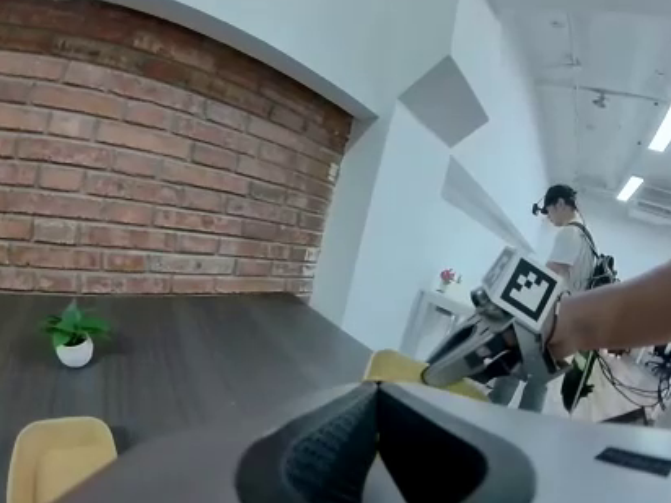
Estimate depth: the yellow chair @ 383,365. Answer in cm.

Maybe 28 centimetres.

